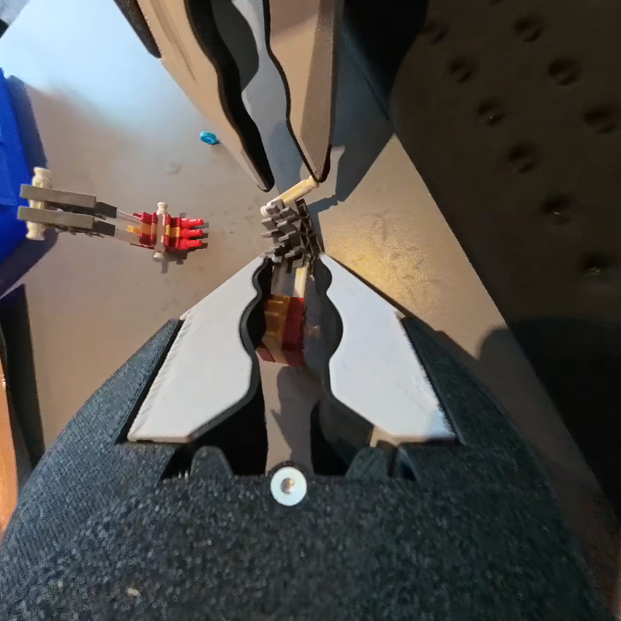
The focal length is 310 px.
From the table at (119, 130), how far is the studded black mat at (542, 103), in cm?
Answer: 25.6 cm
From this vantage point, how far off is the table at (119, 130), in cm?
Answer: 21.3 cm
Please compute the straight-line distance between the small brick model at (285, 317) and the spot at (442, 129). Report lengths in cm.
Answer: 9.6 cm
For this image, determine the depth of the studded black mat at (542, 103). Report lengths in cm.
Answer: 10.6 cm
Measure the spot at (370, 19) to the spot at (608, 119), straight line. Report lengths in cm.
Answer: 10.1 cm
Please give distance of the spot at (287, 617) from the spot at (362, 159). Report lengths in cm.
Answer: 15.9 cm
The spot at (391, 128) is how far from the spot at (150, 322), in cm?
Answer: 18.1 cm
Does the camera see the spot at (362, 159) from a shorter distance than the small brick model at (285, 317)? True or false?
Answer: False
